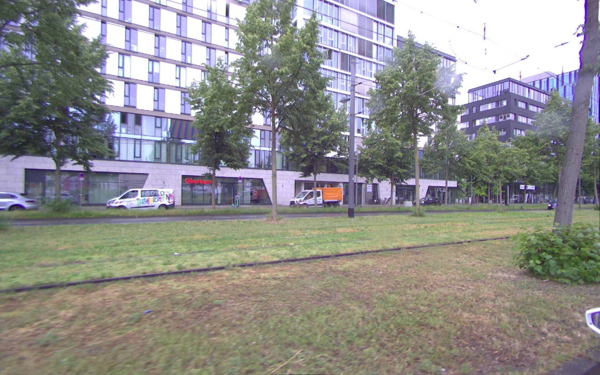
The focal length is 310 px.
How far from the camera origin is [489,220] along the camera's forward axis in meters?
16.0

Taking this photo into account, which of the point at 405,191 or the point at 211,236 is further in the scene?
the point at 405,191

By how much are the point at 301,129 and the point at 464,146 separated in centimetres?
2974

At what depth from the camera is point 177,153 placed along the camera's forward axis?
36.4 meters

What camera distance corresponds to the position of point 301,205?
2882cm

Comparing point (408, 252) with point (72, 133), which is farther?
point (72, 133)

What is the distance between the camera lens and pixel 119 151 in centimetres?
3349

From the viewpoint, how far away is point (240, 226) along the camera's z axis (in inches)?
463

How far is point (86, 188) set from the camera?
31.9m

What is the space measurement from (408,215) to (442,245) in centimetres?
1059

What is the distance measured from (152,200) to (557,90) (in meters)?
25.5

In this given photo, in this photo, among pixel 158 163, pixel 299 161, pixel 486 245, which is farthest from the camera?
pixel 158 163

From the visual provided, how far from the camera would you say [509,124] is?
72.7m

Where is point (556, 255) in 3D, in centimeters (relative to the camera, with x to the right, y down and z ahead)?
(400, 99, 485)

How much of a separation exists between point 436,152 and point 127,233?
38576 millimetres

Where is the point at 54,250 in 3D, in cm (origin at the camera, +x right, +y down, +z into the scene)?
(-532, 125, 660)

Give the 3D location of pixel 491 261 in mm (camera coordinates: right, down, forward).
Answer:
(3978, 1450, 6478)

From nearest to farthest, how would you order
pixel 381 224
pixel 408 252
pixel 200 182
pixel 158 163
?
pixel 408 252 → pixel 381 224 → pixel 158 163 → pixel 200 182

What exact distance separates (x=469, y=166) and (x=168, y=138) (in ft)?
117

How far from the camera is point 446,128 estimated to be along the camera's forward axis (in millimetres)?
38945

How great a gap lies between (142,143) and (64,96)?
953 inches

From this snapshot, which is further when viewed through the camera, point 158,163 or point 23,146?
point 158,163

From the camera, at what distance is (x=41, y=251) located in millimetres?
6479
